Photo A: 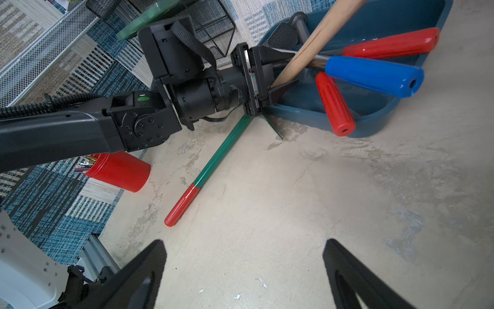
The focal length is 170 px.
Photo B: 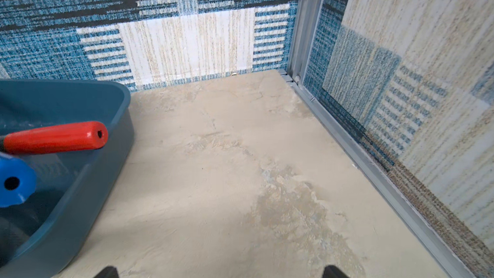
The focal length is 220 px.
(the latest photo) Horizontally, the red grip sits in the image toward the left.
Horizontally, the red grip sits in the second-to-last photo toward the right.
